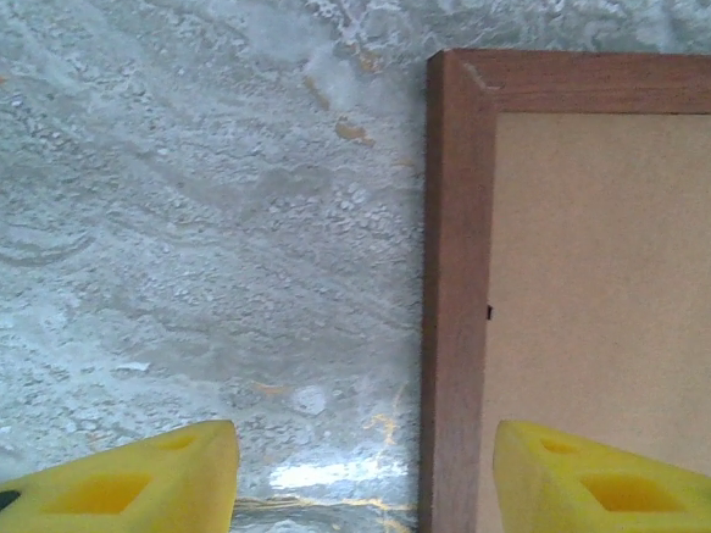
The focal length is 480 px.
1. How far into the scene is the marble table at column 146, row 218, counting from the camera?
The image puts the marble table at column 146, row 218 at a depth of 0.133m.
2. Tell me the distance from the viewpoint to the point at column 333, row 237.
Seen from the camera, the point at column 333, row 237 lies at a depth of 0.141m.
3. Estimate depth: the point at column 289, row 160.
Measured from the camera, the point at column 289, row 160 is 0.135m away.
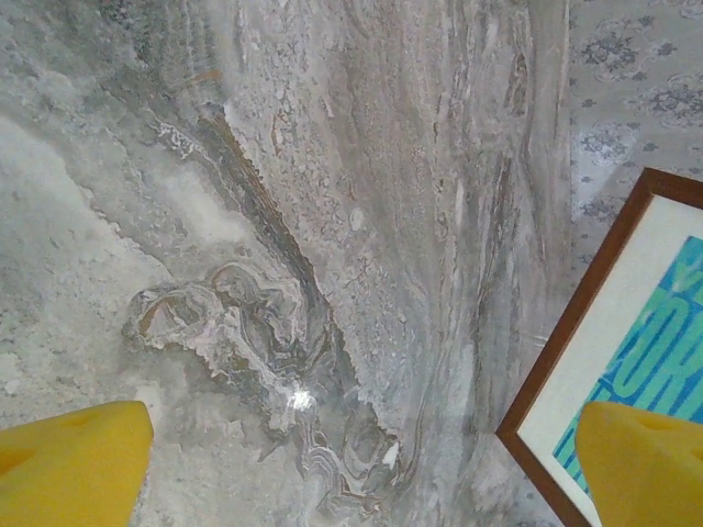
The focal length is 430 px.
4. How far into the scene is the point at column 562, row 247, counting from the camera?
The image puts the point at column 562, row 247 at a depth of 0.599m.
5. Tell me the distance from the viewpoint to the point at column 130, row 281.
Seen from the camera, the point at column 130, row 281 lies at a depth of 0.125m.
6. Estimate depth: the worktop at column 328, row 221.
Measured from the camera, the worktop at column 328, row 221 is 0.190m away.
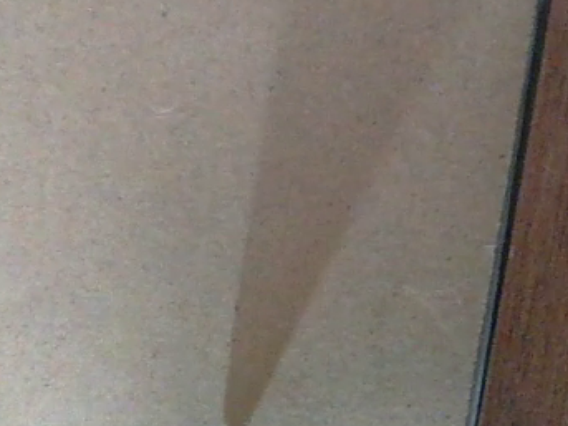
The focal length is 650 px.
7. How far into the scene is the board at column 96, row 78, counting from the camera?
The image puts the board at column 96, row 78 at a depth of 0.101m.
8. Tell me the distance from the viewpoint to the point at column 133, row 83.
Seen from the camera, the point at column 133, row 83 lies at a depth of 0.099m.
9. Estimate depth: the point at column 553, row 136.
Measured from the camera, the point at column 553, row 136 is 0.072m away.
